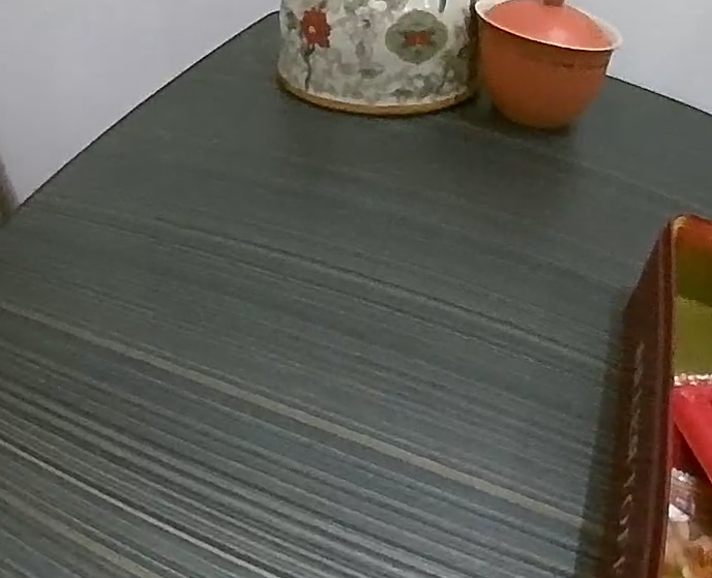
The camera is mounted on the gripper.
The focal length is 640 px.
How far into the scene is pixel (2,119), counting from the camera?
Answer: 77 cm
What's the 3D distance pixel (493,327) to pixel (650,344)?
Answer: 7 cm
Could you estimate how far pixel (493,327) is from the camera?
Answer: 26 cm
